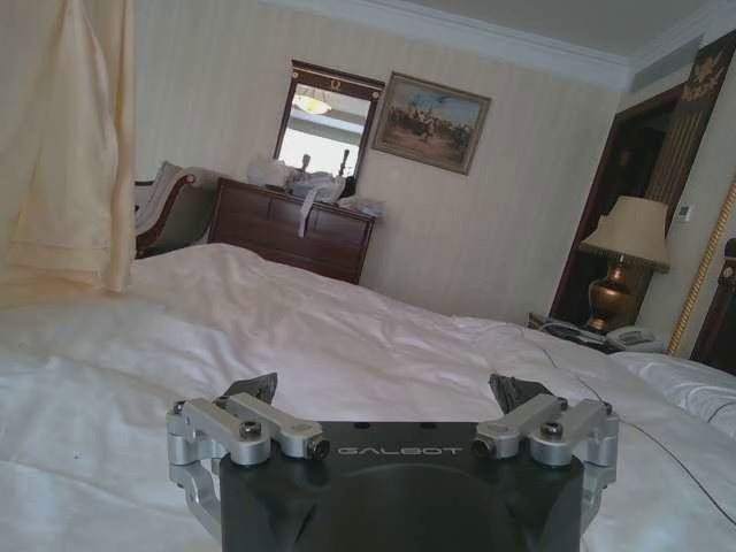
The spot at (567, 196) — depth (meters)? Leave out the unit.
3.57
Estimate how far the spot at (129, 300) lies from the spot at (498, 39) in the physical scene. Answer in meters. Leave out the unit.
3.53
Where along the depth axis is the spot at (129, 300), counting from the camera (meters)? Leave out the unit.
0.90
